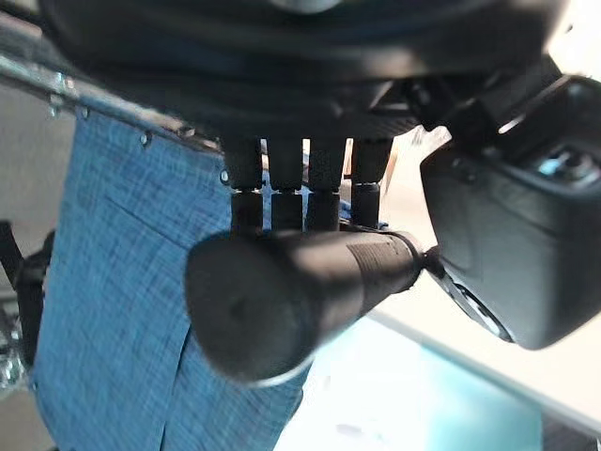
> What margin of depth does the surface at <297, 183> have over the surface at <518, 66>?
It's 9.1 cm deeper.
> hey which is further back, the surface at <284, 171> or the surface at <388, 286>
I think the surface at <284, 171>.
> How far is the surface at <295, 101> from where the picture was taken?
Estimated at 5.2 cm.
> Determine the additional camera distance of the surface at <357, 224> over the surface at <275, 29>.
11.0 cm, approximately.
> The surface at <518, 66> and the surface at <295, 101>: distance?
It comes to 3.8 cm.
> Give the 3D distance separating the surface at <357, 224> and the surface at <275, 29>.
My estimate is 11.6 cm.
> I need the actual distance from the surface at <388, 286> to the surface at <297, 183>, not the on-screen one.
Looks like 7.9 cm.
